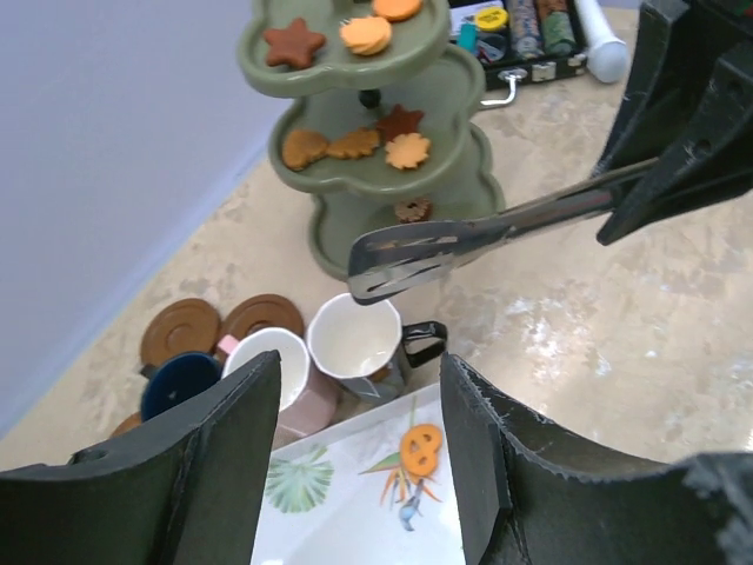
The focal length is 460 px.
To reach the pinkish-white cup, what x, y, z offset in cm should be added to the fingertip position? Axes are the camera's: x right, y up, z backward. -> [-5.6, -6.6, -23.8]
